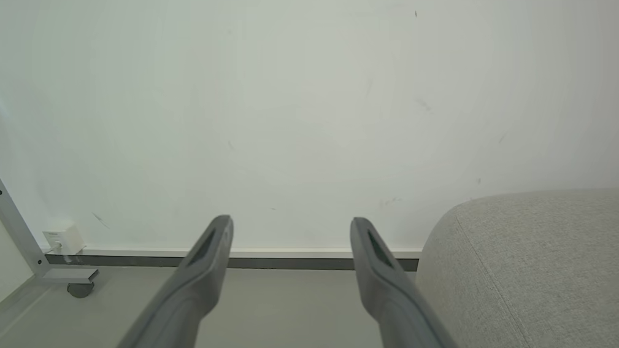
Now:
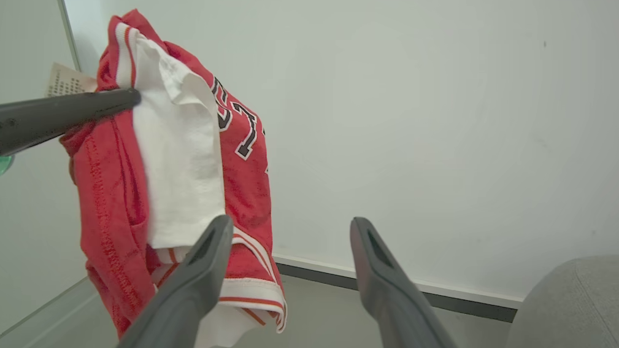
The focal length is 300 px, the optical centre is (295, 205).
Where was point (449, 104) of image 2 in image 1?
[334, 84]
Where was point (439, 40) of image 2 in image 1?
[316, 22]
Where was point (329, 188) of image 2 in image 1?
[236, 177]
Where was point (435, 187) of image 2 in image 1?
[334, 164]
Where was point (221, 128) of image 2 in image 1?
moved
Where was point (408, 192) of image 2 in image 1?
[311, 172]
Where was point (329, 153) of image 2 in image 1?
[230, 142]
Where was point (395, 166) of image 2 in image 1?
[295, 148]
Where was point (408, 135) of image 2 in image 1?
[302, 117]
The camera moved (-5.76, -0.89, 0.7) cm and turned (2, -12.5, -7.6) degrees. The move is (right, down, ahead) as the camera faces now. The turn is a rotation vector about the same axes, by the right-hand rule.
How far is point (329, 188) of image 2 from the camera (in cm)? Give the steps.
Same point in image 1: (236, 177)
Lens distortion: small
Corrected for the turn = (236, 177) rotated by (-2, 12.5, 7.6) degrees = (306, 185)
Parallax in x = 306 - 329 = -23 px
Pixels from centre = 306 - 295 = 11 px
Depth = (focal length × move right - pixels from centre × move ahead) / parallax = (300 × (-5.76) - 11 × 0.7) / (-23) = (-1728 - 7.7) / (-23) = -1735.7 / (-23) = 75.5 cm
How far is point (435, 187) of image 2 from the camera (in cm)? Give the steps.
Same point in image 1: (334, 164)
Lens distortion: small
Corrected for the turn = (334, 164) rotated by (-2, 12.5, 7.6) degrees = (408, 183)
Parallax in x = 408 - 435 = -27 px
Pixels from centre = 408 - 295 = 113 px
Depth = (focal length × move right - pixels from centre × move ahead) / parallax = (300 × (-5.76) - 113 × 0.7) / (-27) = (-1728 - 79.1) / (-27) = -1807.1 / (-27) = 66.9 cm
